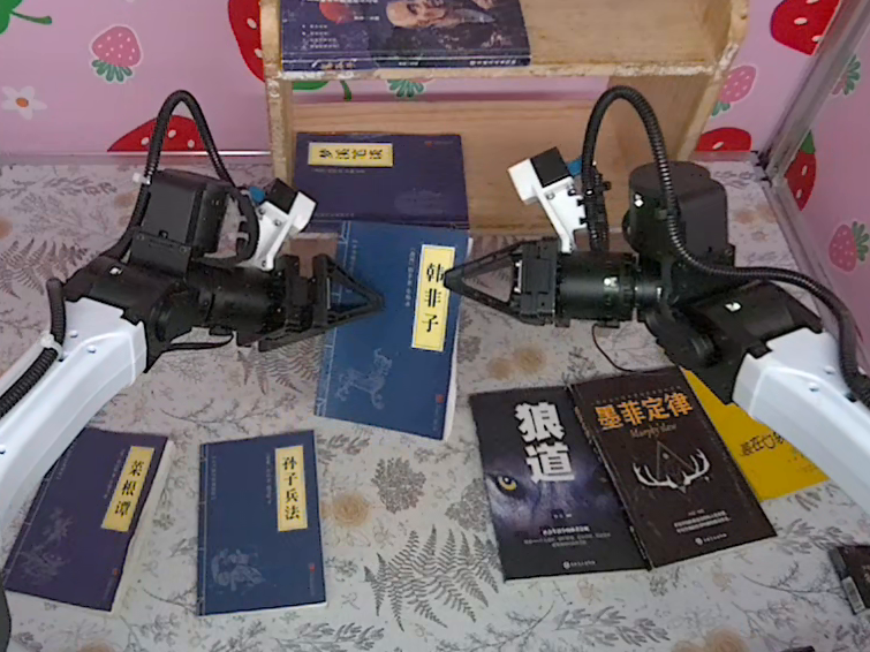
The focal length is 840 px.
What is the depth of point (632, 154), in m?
0.94
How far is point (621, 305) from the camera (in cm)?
66.2
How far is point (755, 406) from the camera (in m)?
0.56
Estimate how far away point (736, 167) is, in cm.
124.4
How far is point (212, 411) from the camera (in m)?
0.98
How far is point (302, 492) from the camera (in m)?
0.90
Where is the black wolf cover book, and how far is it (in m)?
(554, 509), 0.891 m
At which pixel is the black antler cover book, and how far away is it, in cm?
(676, 487), 90.0 cm
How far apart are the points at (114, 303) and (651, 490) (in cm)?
61.7
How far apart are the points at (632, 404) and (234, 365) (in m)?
0.47
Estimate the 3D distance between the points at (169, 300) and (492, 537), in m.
0.48
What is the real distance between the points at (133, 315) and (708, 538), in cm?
64.7
